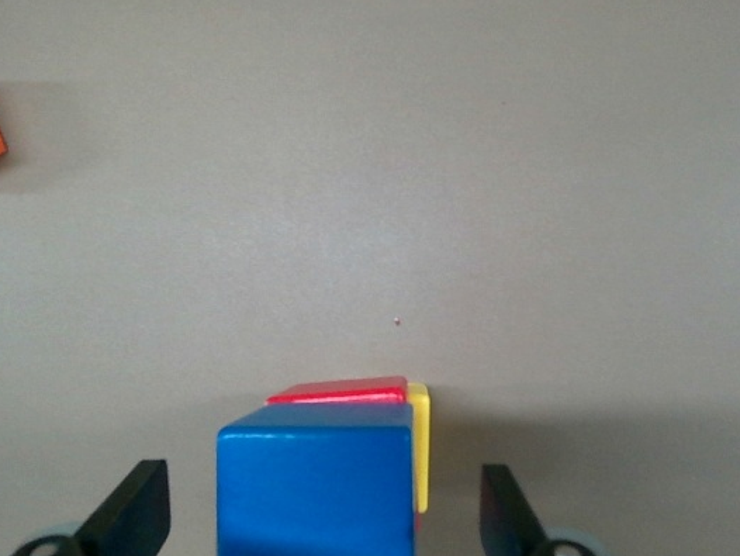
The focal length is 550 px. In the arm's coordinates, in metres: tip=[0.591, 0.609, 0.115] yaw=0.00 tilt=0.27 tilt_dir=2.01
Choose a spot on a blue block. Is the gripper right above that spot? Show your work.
Blue block: at (314, 476)
Where the gripper would land: (330, 479)
Offset right in the image ≈ 0.001 m
Offset up in the image ≈ 0.007 m
Image right, in the arm's axes = (cos(yaw), sin(yaw)) = (cos(0.00), sin(0.00)) = (1.000, 0.000)
Image up, in the arm's axes = (-sin(yaw), cos(yaw)) = (0.000, 1.000)
Move = offset right × image right + offset up × image up = 0.001 × (1.000, 0.000) + 0.007 × (0.000, 1.000) = (0.001, 0.007) m
Target = tip + move = (0.591, 0.609) + (0.001, 0.007) = (0.592, 0.616) m
Length of the move = √(0.001² + 0.007²) = 0.007 m
Lined up (within 0.02 m)? 0.007 < 0.02, so yes
